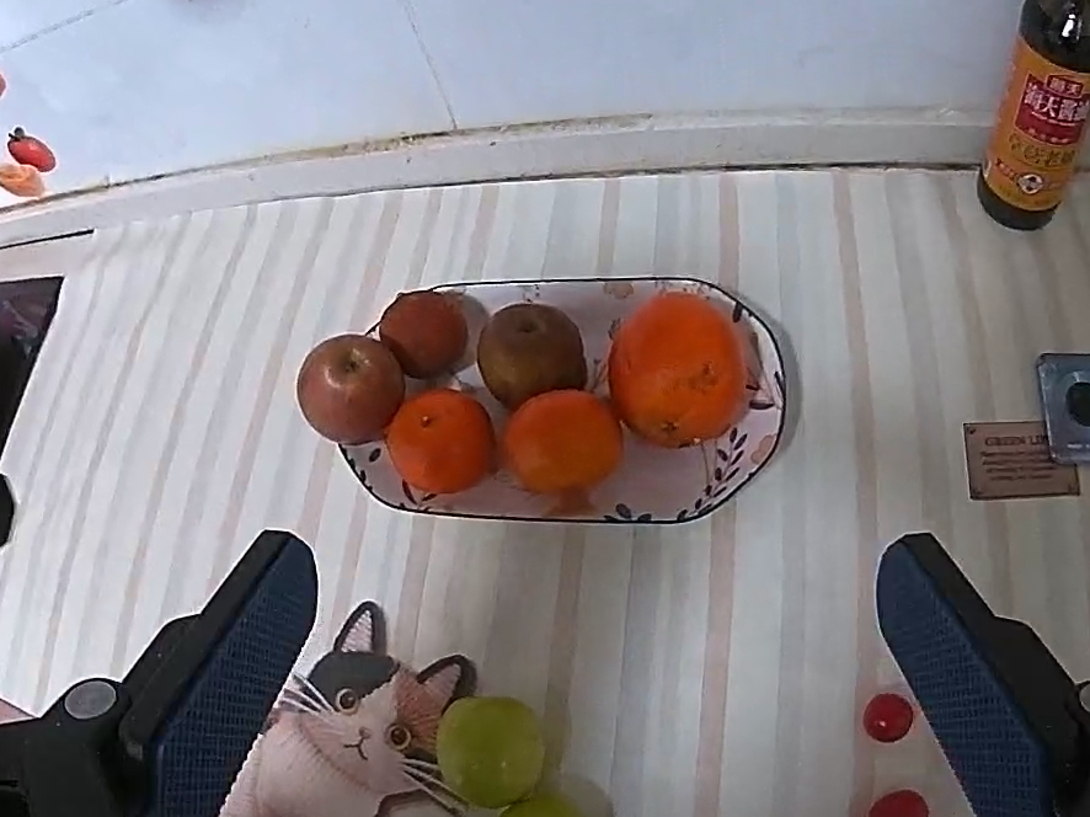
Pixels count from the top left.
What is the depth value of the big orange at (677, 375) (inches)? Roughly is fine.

15 inches

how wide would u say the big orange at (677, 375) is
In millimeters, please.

73 millimeters

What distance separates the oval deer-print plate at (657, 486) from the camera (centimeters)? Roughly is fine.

43 centimeters

